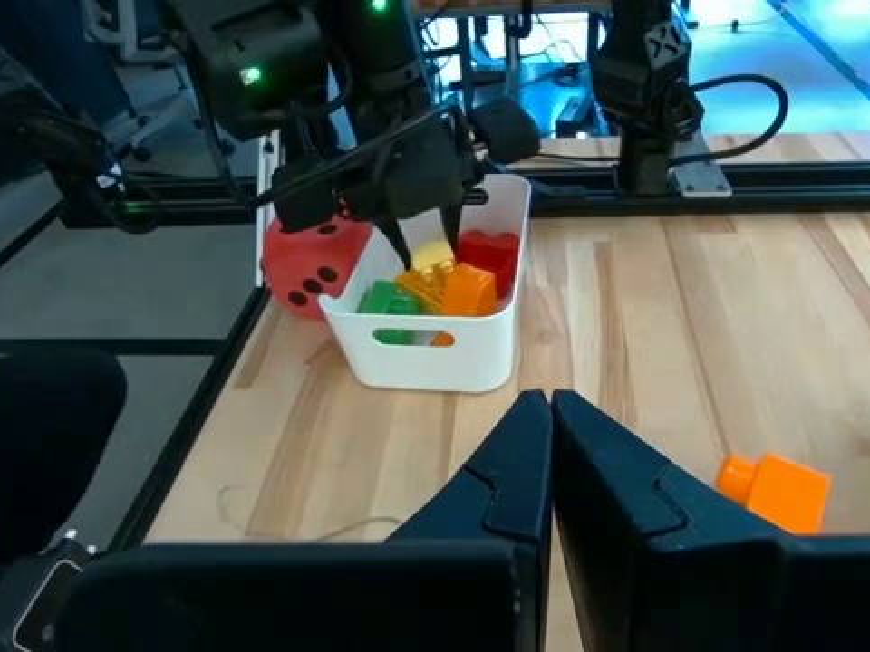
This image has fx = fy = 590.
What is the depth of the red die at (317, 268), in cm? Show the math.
Real size ≈ 7.8 cm
Edge pixels: (263, 268), (354, 268)
Size in pixels = 354 − 263 = 91 px
Distance from the camera = focal length × real size / size in pixels = 590 × 7.8 / 91 = 50.6 cm
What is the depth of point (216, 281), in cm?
198.4
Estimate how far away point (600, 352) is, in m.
0.468
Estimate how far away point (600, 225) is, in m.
0.604
